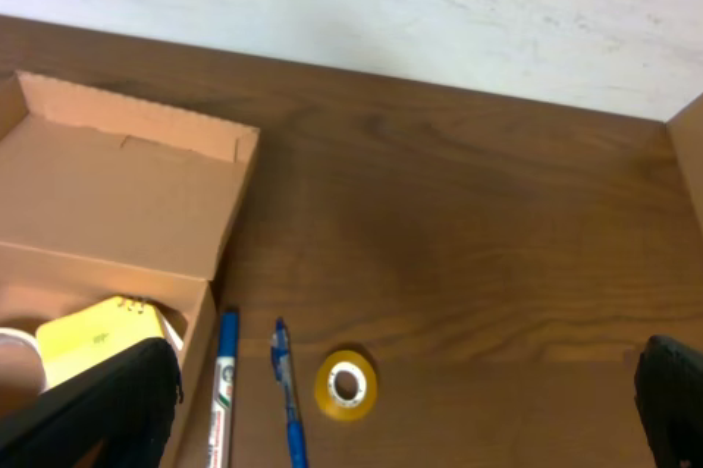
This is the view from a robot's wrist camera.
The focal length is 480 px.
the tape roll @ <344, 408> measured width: 5.3 centimeters
